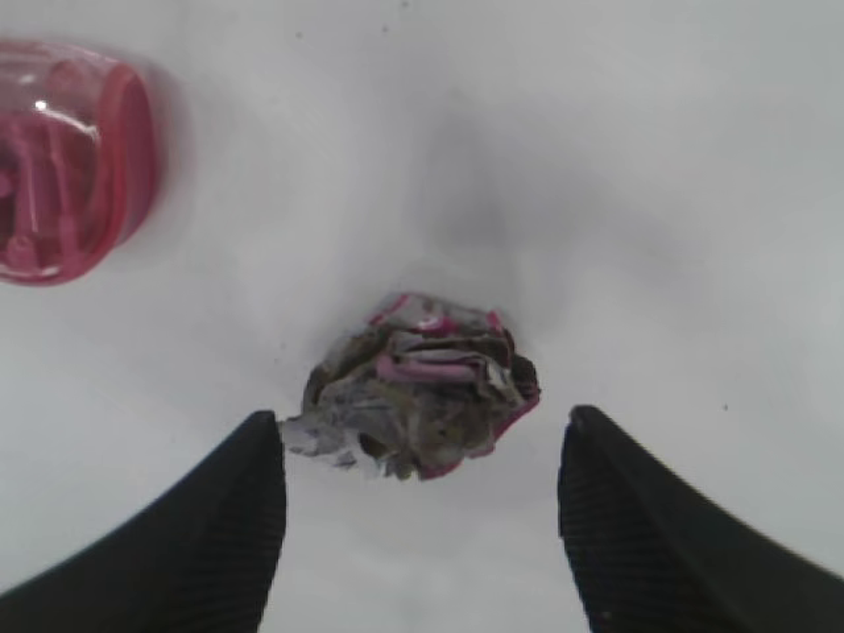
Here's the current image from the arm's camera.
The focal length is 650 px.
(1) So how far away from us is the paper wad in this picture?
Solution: 123 millimetres
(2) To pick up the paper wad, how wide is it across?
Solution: 48 millimetres
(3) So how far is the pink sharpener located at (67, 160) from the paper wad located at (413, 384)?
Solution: 71 millimetres
